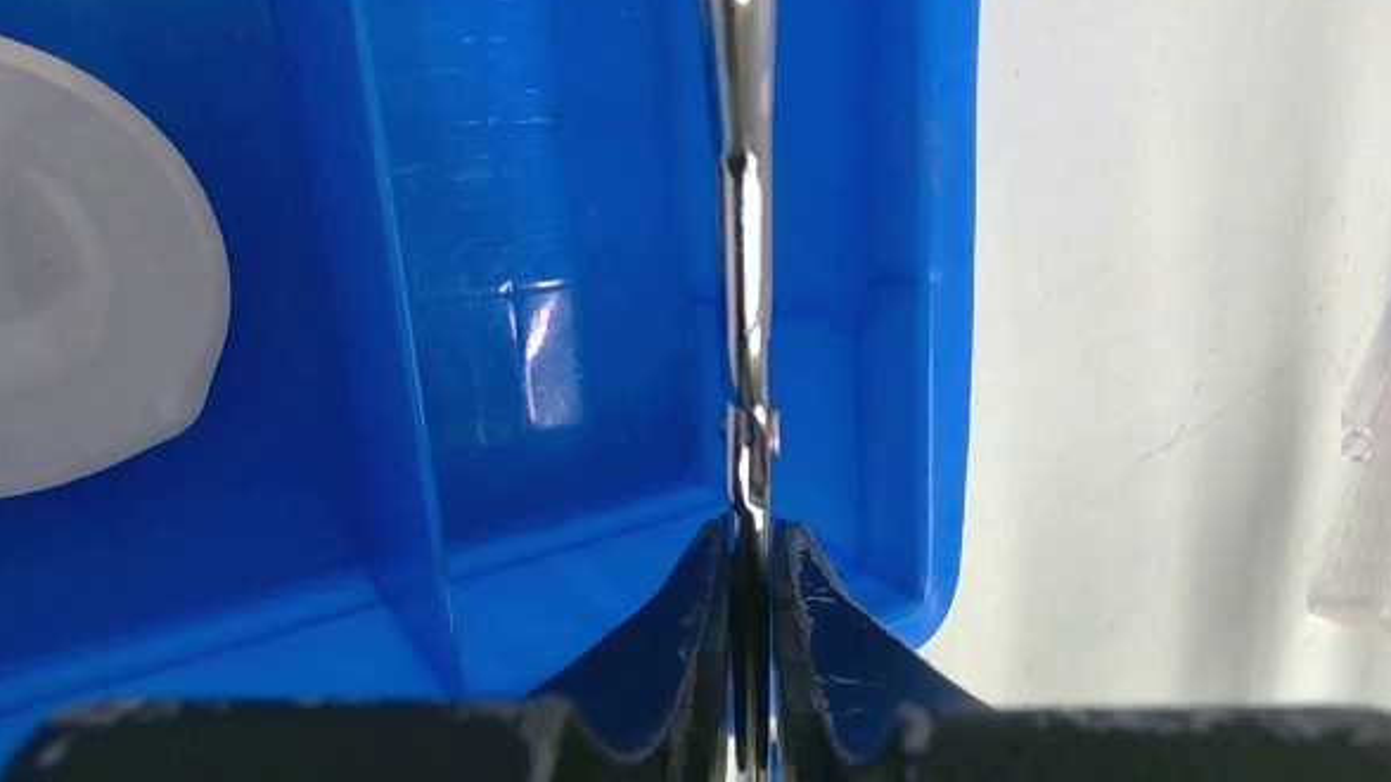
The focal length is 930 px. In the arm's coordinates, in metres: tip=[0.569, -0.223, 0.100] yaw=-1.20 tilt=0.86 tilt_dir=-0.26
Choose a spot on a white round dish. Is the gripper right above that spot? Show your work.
White round dish: pixel (79, 330)
Going straight down, the gripper lands at: (562, 447)
Error right in the image ≈ -0.085 m
Error up in the image ≈ 0.035 m
Image right, in the arm's axes = (cos(yaw), sin(yaw)) = (cos(-1.20), sin(-1.20)) = (0.362, -0.932)
Image up, in the arm's axes = (-sin(yaw), cos(yaw)) = (0.932, 0.362)
Move = error right × image right + error up × image up = -0.085 × (0.362, -0.932) + 0.035 × (0.932, 0.362) = (0.002, 0.092) m
Goal = tip + move = (0.569, -0.223) + (0.002, 0.092) = (0.571, -0.131) m
Length of the move = √(0.002² + 0.092²) = 0.092 m
Lined up (within 0.02 m)? 0.092 ≥ 0.02, so no
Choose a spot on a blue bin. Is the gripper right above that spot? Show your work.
Blue bin: pixel (885, 140)
Going straight down, the gripper lands at: (562, 447)
Error right in the image ≈ 0.034 m
Error up in the image ≈ 0.064 m
Image right, in the arm's axes = (cos(yaw), sin(yaw)) = (cos(-1.20), sin(-1.20)) = (0.362, -0.932)
Image up, in the arm's axes = (-sin(yaw), cos(yaw)) = (0.932, 0.362)
Move = error right × image right + error up × image up = 0.034 × (0.362, -0.932) + 0.064 × (0.932, 0.362) = (0.072, -0.009) m
Goal = tip + move = (0.569, -0.223) + (0.072, -0.009) = (0.641, -0.232) m
Length of the move = √(0.072² + (-0.009)²) = 0.073 m
Lined up (within 0.02 m)? 0.073 ≥ 0.02, so no
